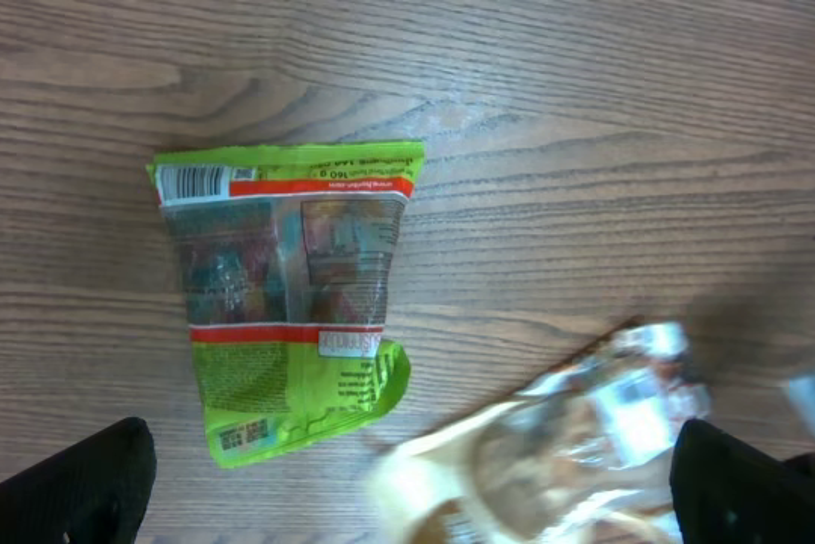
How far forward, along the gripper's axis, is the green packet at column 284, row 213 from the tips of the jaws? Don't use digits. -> One hundred sixty-two millimetres.
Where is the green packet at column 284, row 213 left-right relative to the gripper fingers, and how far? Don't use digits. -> Left by fifty-nine millimetres.
